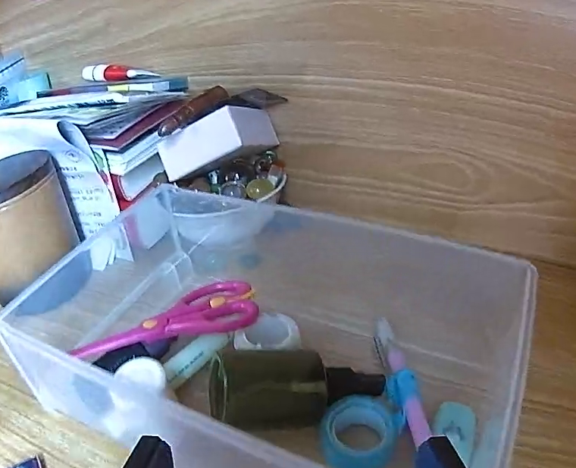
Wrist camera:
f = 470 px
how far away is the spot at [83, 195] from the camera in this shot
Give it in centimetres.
37.3 cm

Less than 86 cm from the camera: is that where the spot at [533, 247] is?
yes

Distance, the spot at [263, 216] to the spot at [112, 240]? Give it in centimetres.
10.1 cm

